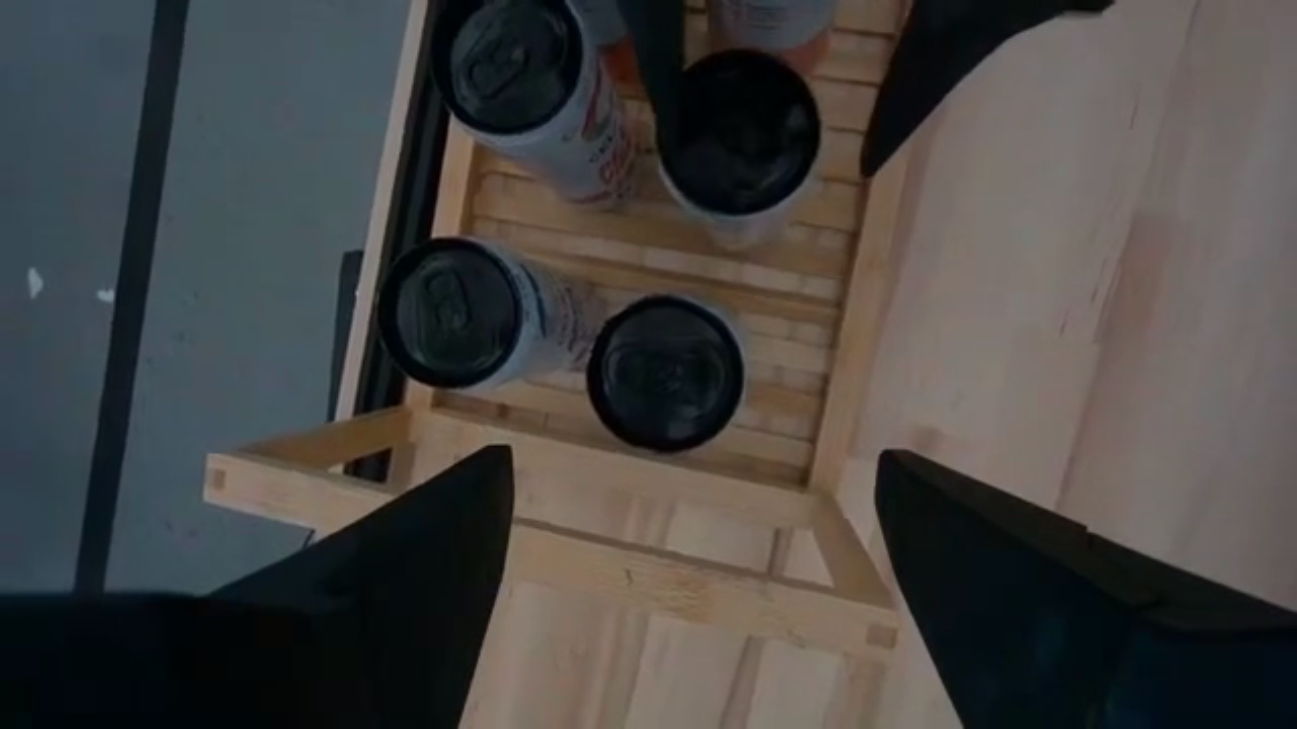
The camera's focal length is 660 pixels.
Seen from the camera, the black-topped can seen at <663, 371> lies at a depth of 228 mm.
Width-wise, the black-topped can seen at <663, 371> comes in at 55 mm.
